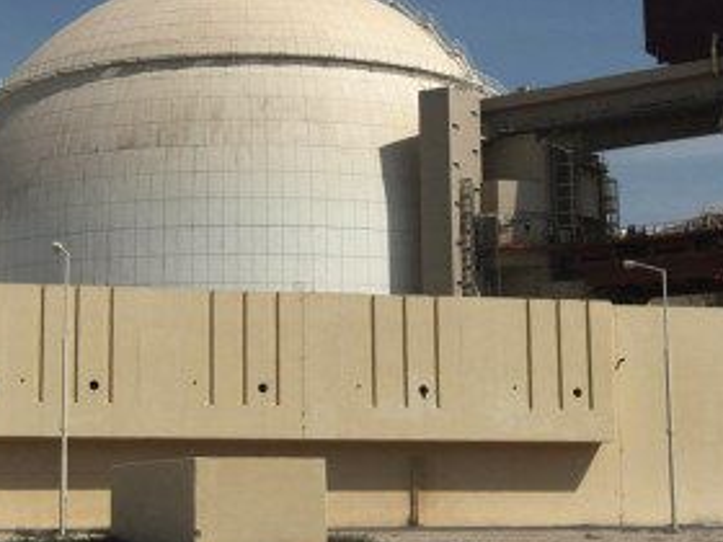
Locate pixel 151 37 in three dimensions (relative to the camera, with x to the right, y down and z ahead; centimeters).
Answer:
(-1001, -1116, 7432)

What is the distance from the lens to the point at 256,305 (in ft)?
174

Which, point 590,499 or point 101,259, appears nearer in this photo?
point 590,499

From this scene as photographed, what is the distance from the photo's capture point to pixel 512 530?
50.3m

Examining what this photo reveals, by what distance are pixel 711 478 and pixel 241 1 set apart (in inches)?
1300

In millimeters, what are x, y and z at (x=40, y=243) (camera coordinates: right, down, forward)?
(-14973, -1254, 72407)

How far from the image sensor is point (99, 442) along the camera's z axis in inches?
2046

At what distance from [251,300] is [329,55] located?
24.0 metres

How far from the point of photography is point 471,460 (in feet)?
183

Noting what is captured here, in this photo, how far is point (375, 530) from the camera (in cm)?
4978

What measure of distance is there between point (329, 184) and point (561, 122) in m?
11.5

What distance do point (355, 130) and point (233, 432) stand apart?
2421 centimetres

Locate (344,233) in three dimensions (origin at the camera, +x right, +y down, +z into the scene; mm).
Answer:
(-772, -1705, 71772)

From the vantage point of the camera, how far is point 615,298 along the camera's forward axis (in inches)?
2935

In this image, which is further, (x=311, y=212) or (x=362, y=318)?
(x=311, y=212)

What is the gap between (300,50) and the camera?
7369 cm

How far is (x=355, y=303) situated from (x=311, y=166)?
18.3 metres

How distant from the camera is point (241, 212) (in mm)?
70153

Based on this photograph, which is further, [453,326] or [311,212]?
[311,212]

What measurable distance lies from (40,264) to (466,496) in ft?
86.7

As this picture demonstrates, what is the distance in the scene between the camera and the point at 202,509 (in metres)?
31.7
